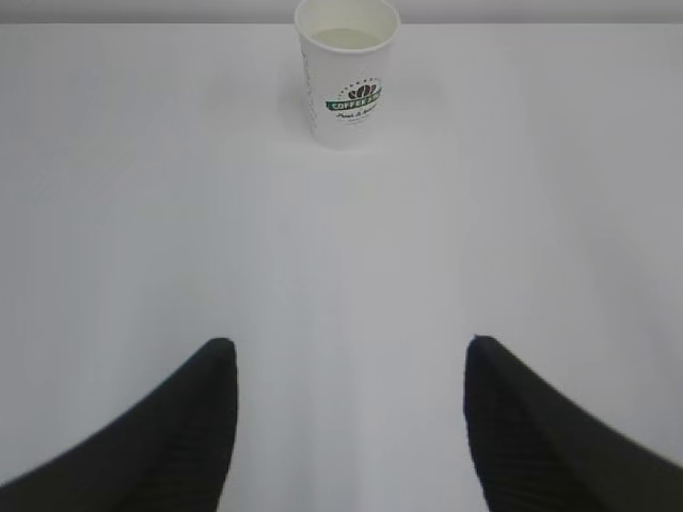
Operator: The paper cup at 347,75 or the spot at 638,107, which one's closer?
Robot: paper cup at 347,75
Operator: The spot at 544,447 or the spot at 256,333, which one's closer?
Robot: spot at 544,447
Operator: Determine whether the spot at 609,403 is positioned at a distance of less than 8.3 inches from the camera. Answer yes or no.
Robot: No
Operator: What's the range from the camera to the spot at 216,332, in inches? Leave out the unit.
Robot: 15
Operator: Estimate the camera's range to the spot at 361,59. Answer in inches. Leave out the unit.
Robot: 16
